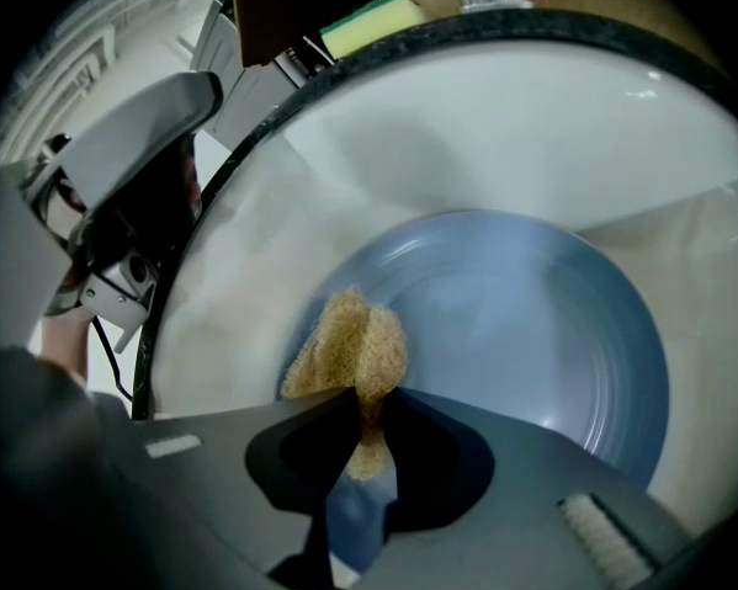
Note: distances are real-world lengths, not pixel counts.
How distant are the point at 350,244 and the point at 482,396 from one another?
17.4cm

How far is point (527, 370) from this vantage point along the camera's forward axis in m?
0.101

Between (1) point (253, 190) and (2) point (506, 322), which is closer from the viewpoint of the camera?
(2) point (506, 322)

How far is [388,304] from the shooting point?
15.5 cm

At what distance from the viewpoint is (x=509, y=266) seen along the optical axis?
0.406 ft

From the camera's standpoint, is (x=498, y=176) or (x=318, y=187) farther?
(x=318, y=187)

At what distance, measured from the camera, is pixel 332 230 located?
18.7 centimetres

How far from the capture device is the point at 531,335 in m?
0.107

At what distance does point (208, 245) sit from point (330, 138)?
0.502 feet

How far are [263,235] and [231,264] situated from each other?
4.3cm

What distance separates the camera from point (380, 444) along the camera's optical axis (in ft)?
0.315

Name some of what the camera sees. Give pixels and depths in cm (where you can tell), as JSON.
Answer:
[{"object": "plate", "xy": [539, 323], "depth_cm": 10.6}, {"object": "sponge", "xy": [345, 350]}]

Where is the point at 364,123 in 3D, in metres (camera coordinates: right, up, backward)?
(-0.005, 0.135, -0.117)

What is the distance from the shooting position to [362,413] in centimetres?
9.4

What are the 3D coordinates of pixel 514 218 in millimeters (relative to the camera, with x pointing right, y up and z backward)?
(113, 60, -117)

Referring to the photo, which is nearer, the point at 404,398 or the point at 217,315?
the point at 404,398

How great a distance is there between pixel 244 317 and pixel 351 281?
11.5cm

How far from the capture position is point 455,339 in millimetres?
130
